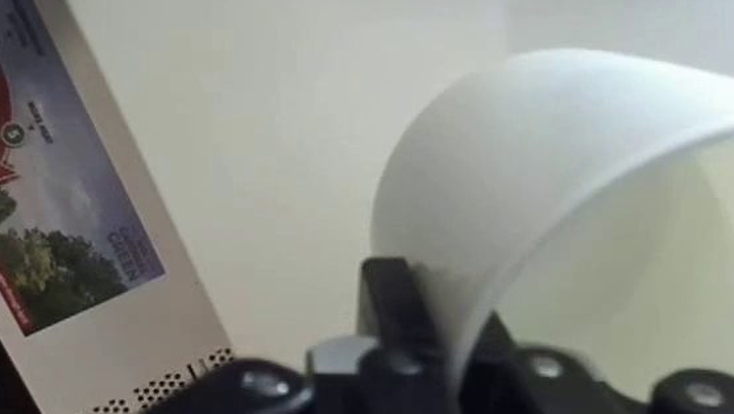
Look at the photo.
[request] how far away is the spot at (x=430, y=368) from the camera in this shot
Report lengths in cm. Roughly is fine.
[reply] 13 cm.
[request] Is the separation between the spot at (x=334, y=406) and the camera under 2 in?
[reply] No.
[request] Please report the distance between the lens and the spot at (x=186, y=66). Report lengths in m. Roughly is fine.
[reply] 0.27 m.
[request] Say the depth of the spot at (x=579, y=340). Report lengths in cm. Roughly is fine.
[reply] 22 cm.
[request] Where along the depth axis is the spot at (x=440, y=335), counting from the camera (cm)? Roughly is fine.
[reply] 14 cm.
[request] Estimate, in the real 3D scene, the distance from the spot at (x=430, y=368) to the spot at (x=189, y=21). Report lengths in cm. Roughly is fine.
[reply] 16 cm.
